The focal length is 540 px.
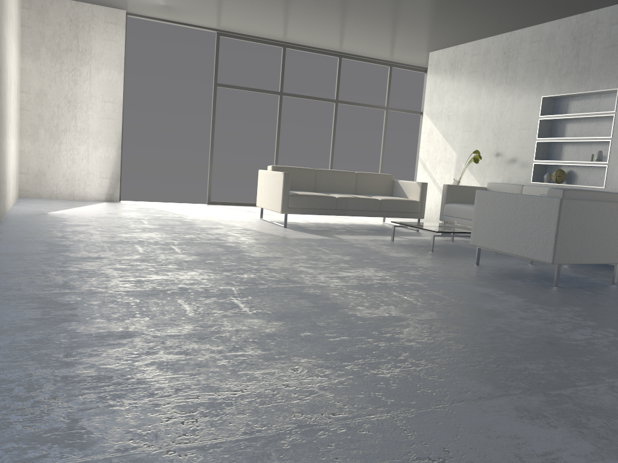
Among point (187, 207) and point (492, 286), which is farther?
point (187, 207)

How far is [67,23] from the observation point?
6692mm

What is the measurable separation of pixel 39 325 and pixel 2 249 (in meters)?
1.67

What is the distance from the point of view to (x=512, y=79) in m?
6.51

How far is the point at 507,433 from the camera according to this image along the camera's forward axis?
144 cm

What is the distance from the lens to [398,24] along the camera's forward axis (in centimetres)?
661

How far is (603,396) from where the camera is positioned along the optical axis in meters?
1.74

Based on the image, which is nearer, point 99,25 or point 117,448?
point 117,448

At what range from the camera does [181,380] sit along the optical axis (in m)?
1.62

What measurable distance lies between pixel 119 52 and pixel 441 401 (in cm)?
673

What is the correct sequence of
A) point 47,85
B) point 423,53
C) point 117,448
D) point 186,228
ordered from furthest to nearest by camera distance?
1. point 423,53
2. point 47,85
3. point 186,228
4. point 117,448

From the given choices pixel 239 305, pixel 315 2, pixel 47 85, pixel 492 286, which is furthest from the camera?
pixel 47 85

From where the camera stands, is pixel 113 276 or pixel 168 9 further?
pixel 168 9

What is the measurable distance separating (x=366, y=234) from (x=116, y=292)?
3.50m

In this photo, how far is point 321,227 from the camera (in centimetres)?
605

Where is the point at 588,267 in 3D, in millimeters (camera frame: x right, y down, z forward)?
(2384, 311, 4561)

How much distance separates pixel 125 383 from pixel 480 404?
1.06 metres

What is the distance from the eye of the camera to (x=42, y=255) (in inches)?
130

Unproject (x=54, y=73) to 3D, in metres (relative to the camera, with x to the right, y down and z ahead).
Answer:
(-3.19, -1.98, 6.71)

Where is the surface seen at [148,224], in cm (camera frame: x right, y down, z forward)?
(-155, -7, 514)

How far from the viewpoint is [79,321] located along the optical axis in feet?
6.86

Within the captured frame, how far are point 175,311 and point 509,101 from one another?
555 centimetres

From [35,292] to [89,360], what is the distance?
0.94m
